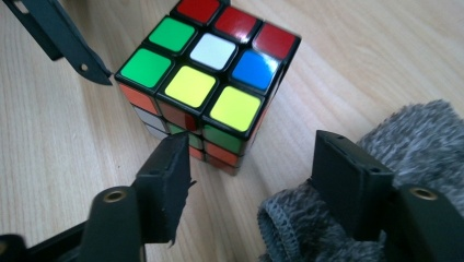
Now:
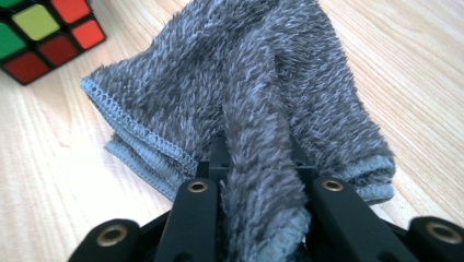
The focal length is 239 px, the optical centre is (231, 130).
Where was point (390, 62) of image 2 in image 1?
out of view
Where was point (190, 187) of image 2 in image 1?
on the gripper
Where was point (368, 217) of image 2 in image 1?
on the gripper
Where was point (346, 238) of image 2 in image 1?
on the gripper
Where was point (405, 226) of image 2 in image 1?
out of view
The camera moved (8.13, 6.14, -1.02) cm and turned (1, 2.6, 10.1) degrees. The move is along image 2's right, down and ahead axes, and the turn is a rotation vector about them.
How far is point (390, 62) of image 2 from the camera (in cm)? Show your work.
Same point in image 1: out of view, so can't triangulate
Depth ≈ 15.7 cm
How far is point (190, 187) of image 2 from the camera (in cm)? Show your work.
Same point in image 1: it moves with the camera, so can't triangulate
Depth ≈ 7.0 cm
